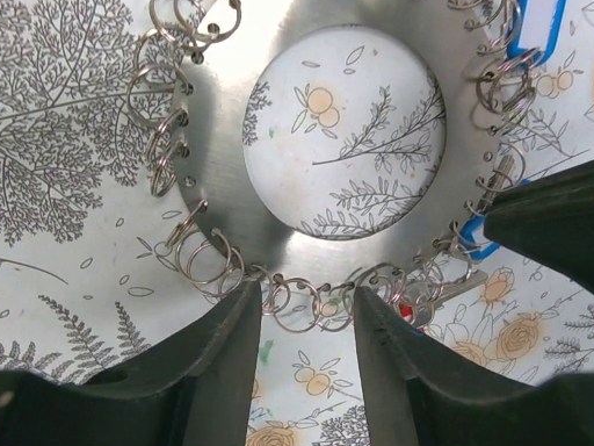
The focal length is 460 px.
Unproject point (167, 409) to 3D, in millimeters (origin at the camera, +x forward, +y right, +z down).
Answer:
(56, -16, 23)

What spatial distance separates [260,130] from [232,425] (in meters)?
0.114

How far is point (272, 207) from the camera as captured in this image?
0.627ft

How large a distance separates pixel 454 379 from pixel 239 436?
63 millimetres

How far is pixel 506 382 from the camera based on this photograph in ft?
0.233

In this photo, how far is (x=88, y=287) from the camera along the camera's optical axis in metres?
0.183

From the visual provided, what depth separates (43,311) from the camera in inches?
7.18

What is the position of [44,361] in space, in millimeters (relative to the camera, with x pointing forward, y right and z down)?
(189, -105, 58)

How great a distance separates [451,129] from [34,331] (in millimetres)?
193

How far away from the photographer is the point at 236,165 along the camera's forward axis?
180 millimetres

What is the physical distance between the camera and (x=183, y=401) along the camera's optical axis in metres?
0.063

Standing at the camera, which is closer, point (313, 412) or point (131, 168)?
point (131, 168)

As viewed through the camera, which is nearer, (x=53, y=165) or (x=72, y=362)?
(x=53, y=165)

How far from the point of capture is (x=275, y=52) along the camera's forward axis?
172mm

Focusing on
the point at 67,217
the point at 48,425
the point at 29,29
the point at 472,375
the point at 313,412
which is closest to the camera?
the point at 48,425

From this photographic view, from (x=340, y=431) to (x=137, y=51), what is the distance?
0.664ft

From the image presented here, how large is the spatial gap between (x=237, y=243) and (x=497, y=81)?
5.18 inches

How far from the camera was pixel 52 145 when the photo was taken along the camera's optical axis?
165mm

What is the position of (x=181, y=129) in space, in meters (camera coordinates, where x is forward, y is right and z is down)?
(0.172, -0.043, -0.035)

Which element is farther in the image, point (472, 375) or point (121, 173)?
point (121, 173)

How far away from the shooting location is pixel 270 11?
0.167 m

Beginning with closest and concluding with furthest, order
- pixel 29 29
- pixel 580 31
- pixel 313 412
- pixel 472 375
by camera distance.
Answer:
pixel 472 375 → pixel 29 29 → pixel 580 31 → pixel 313 412

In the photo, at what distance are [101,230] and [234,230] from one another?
0.169 feet
